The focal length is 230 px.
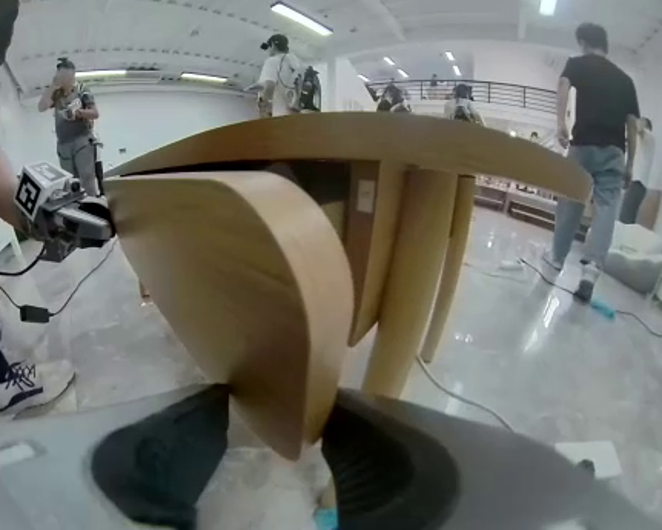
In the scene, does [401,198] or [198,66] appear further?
[198,66]

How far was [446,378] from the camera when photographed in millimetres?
522

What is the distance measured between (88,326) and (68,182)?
56.2 cm

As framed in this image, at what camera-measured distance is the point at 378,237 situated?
0.13m

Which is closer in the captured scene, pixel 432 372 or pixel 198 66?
pixel 432 372

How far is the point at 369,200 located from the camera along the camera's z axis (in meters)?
0.11

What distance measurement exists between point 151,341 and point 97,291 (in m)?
0.51

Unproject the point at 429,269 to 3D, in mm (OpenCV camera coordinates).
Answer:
(61, 3, 145)

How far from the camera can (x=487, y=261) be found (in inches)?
51.47

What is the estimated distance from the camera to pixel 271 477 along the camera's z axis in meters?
0.29

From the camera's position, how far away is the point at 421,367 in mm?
548

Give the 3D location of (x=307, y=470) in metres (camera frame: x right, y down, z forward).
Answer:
(-0.021, 0.344, 0.311)

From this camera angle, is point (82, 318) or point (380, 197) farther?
point (82, 318)

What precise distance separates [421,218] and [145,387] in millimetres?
598

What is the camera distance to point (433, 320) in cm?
52.9

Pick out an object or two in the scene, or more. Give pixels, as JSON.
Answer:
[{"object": "curved panel", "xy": [228, 281]}]

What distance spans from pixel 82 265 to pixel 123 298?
660mm

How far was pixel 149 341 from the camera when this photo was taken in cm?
49.1
